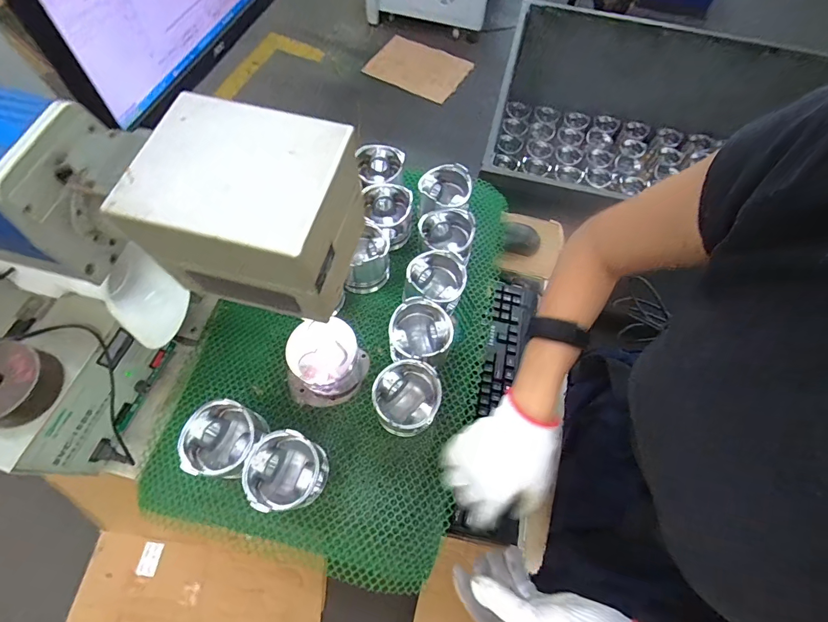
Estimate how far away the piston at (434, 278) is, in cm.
64.2
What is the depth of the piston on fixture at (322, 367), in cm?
56.8
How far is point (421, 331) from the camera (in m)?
0.557
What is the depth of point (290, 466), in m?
0.486
